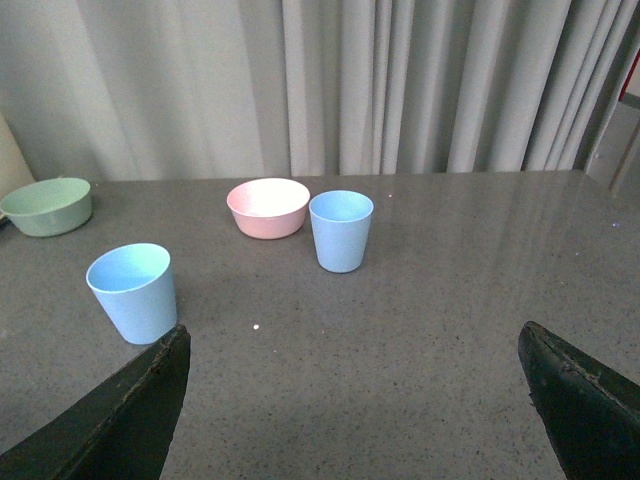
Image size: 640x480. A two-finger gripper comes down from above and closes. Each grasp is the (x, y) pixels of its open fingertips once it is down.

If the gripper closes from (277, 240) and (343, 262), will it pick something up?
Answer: No

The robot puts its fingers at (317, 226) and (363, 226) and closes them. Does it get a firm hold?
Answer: No

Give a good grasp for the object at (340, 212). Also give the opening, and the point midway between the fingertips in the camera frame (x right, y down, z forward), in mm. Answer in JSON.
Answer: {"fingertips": [[303, 225], [377, 227]], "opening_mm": 90, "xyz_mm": [25, -23, 490]}

